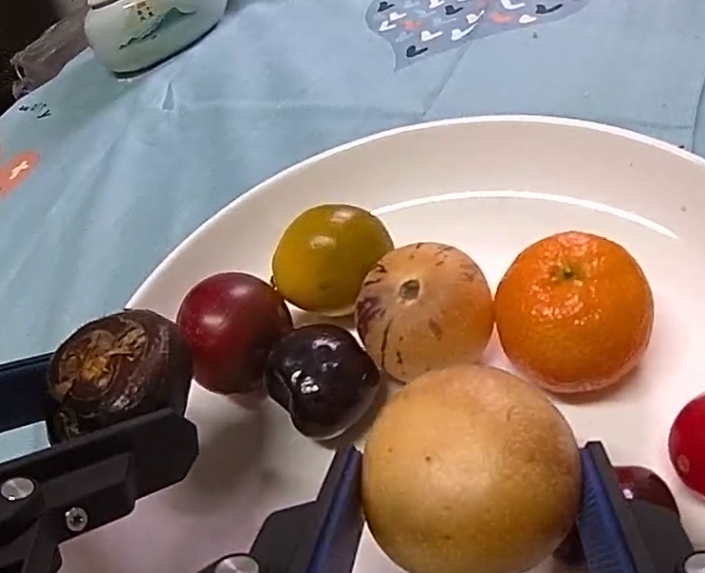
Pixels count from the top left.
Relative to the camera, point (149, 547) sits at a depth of 0.170 m.
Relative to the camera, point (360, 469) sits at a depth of 0.115 m.
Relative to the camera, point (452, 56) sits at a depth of 0.330 m.
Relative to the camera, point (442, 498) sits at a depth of 0.097 m.
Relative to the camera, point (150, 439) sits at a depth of 0.124 m.
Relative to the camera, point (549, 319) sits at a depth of 0.145 m.
